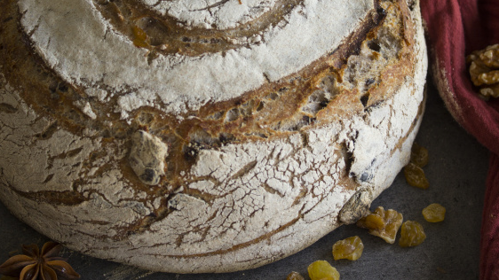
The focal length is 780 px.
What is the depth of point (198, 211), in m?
0.317
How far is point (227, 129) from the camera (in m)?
0.316
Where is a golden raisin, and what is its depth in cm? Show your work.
Position in the image: (383, 223)
Endpoints: (358, 221), (400, 225)
Apparent size = √((400 − 358)² + (225 − 221)²) = 42 px
True size ≈ 2.0 cm
Depth = focal length × true size / apparent size = 780 × 2.0 / 42 = 37.1 cm
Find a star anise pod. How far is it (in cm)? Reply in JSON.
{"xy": [38, 268], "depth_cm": 33.2}
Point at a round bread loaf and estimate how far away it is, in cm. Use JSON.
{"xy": [191, 73], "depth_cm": 31.9}
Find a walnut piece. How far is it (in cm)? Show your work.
Position in the image: (147, 158)
Endpoints: (142, 130), (153, 184)
Apparent size = √((153 − 142)² + (184 − 130)²) = 55 px
True size ≈ 2.2 cm
Depth = focal length × true size / apparent size = 780 × 2.2 / 55 = 31.2 cm
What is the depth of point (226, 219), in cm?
32.1
